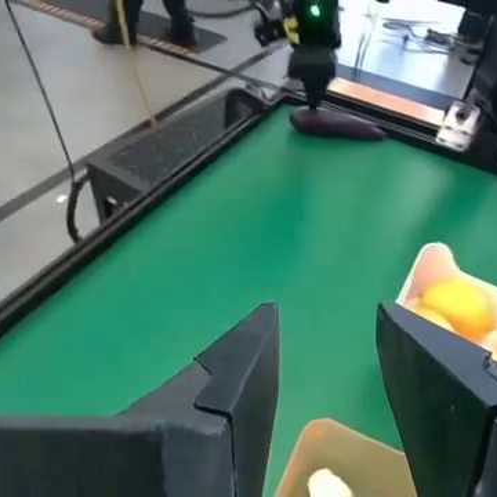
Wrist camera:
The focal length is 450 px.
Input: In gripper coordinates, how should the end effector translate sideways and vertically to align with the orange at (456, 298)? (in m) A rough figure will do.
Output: Right 0.16 metres and down 0.14 metres
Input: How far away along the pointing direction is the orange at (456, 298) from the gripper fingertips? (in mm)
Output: Around 307 millimetres
